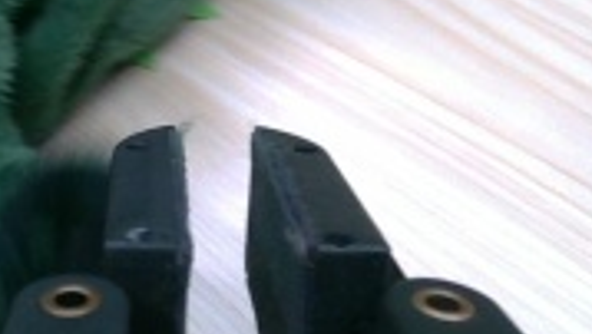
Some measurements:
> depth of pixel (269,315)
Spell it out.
nine centimetres
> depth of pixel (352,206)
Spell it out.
nine centimetres
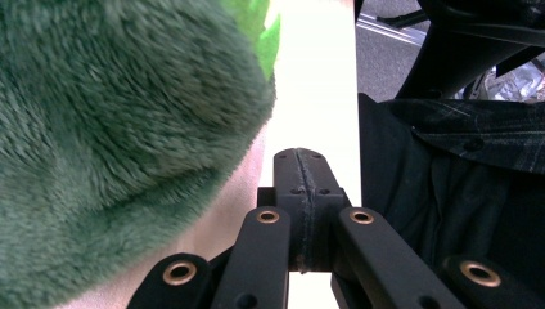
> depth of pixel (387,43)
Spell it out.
one hundred six centimetres
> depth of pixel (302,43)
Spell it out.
eighteen centimetres
